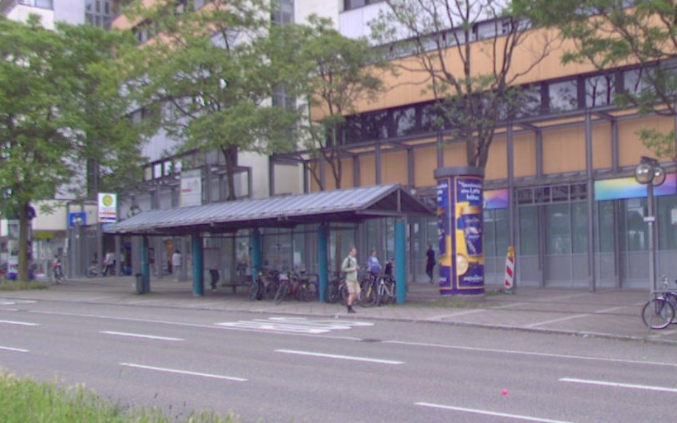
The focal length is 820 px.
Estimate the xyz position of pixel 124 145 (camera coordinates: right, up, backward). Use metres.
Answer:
(-9.03, 2.74, -37.44)

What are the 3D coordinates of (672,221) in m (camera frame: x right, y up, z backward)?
(11.13, -0.32, -26.24)

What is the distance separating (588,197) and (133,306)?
54.8ft

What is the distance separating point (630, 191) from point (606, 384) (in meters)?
18.8

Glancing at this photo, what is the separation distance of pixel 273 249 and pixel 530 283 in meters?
12.9

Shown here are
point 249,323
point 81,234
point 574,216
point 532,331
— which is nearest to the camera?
point 532,331

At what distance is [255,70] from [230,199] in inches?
233

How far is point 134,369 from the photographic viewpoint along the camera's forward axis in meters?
12.6

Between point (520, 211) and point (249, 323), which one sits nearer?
point (249, 323)

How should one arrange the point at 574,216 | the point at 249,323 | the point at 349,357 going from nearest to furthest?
the point at 349,357 → the point at 249,323 → the point at 574,216

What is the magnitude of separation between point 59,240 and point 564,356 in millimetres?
55324

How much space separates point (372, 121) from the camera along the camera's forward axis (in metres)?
43.8

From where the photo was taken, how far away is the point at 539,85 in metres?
33.4

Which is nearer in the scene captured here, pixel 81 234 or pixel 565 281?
pixel 565 281

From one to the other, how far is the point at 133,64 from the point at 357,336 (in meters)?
20.3

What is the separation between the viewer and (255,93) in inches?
1383

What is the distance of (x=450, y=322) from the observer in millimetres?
20704

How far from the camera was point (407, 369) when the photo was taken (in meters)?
12.6

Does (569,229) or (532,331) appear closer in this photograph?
(532,331)

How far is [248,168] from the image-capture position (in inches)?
1839

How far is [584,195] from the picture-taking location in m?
31.1

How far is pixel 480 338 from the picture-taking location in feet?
58.6

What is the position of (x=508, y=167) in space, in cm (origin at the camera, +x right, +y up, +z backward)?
(654, 165, -3108)
